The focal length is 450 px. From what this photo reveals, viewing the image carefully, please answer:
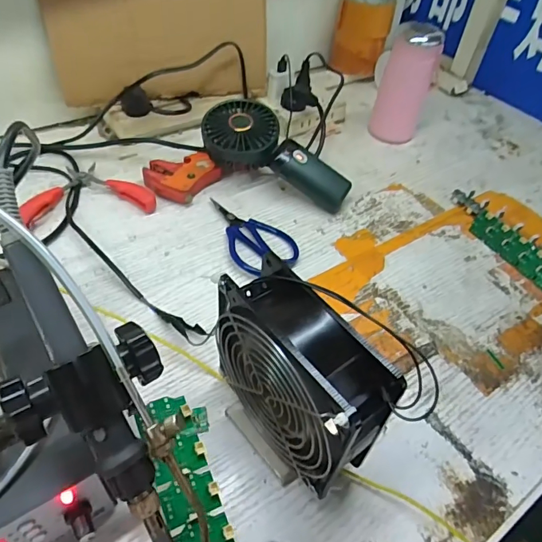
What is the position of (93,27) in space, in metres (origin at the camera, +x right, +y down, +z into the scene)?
(-0.205, -0.281, 0.518)

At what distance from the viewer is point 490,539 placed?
30.0 cm

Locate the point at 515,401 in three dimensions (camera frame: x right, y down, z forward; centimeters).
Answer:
(20.2, 10.8, 37.0)

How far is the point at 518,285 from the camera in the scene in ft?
1.500

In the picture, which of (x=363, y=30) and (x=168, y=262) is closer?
(x=168, y=262)

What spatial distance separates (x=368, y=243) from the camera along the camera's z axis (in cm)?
48.3

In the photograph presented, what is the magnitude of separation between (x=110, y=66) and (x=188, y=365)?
15.42 inches

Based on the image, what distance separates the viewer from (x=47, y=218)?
18.29 inches

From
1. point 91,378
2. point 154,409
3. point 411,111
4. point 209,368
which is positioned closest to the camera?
point 91,378

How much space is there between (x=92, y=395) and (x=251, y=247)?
0.935 feet

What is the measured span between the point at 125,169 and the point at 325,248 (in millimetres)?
258

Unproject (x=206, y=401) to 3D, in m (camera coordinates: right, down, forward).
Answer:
(-0.050, 0.102, 0.351)

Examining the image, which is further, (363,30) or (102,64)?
(363,30)

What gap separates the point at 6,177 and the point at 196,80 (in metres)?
0.440

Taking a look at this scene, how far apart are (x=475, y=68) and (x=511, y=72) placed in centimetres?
5.5

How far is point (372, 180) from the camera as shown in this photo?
55.5 cm

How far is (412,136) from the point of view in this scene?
63.0cm

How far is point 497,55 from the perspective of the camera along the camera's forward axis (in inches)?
27.51

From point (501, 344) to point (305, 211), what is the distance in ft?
0.782

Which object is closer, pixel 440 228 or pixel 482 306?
pixel 482 306

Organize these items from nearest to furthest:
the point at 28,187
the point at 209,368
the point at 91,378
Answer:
the point at 91,378 → the point at 209,368 → the point at 28,187

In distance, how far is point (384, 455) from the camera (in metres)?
0.331

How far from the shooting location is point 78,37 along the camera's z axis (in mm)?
516
